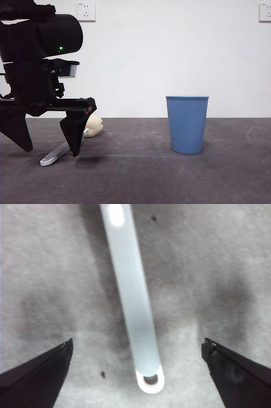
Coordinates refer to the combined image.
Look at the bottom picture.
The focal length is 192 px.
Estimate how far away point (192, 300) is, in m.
0.14
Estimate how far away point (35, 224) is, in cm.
14.3
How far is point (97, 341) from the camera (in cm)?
14.4
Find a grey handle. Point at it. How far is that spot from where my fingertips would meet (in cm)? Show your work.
Where the fingertips would meet: pixel (138, 345), depth ~ 13.3 cm
Grey handle: pixel (129, 293), depth ~ 13.0 cm
Forward = object depth - fingertip depth = 13.0 - 13.3 = -0.3 cm
Right of the fingertips ~ -0.6 cm
Down from the fingertips ~ -3.6 cm
Total distance = sqrt(forward**2 + right**2 + down**2) = sqrt((-0.3)**2 + (-0.6)**2 + (-3.6)**2) = 3.7 cm
